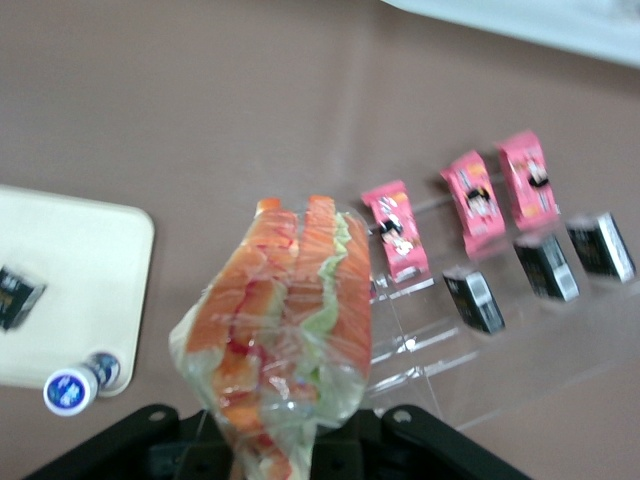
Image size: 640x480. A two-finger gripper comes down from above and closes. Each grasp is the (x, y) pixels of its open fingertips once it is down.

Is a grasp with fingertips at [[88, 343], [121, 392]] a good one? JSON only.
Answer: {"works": false, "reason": "slips"}

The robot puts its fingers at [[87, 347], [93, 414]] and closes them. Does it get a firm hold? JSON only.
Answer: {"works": true}

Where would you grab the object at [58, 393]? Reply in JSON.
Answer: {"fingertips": [[65, 357], [99, 407]]}

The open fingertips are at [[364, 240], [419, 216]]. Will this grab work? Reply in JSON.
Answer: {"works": true}

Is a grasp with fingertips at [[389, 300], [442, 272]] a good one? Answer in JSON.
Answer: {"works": false, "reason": "misses"}

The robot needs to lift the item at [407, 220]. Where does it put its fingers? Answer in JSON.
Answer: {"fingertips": [[370, 241], [417, 223]]}

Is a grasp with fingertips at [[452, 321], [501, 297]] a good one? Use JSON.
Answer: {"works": true}

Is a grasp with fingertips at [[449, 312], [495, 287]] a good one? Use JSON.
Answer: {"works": true}

